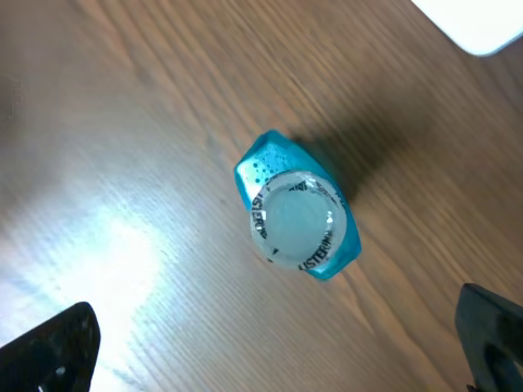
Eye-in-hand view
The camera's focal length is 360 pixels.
> How far off is the bottle seen at 304,232 from the fingertips in each gripper direction, in inches? Round it. Digits only. Count right and down and forward as positive.
(0, -1, 1)
